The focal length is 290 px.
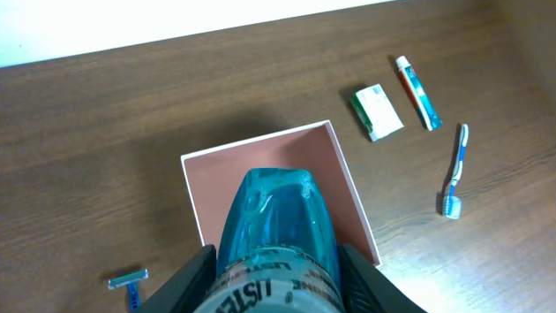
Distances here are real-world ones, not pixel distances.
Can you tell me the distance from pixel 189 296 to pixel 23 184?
1.369 feet

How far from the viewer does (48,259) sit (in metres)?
0.343

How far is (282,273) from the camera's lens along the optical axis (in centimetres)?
6.6

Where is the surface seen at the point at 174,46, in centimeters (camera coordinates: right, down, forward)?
(-16.5, -17.4, 45.5)

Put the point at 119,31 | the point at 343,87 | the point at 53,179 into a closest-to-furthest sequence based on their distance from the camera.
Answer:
the point at 53,179 → the point at 119,31 → the point at 343,87

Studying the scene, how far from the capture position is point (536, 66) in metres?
0.640

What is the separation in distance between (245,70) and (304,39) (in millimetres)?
131

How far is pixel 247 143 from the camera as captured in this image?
0.352 meters

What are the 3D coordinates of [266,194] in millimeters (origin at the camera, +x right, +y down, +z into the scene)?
(-3, 12, 90)

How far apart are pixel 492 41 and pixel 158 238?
78.0cm

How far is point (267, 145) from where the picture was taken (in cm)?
39.7

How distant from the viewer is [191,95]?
0.438m

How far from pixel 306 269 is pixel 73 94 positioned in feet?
1.491

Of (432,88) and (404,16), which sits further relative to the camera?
(404,16)

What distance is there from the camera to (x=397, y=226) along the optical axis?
45.9 centimetres

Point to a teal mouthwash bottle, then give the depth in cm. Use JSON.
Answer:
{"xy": [278, 230], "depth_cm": 8.3}

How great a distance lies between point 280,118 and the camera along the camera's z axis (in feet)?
1.521

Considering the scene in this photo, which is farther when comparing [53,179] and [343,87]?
[343,87]
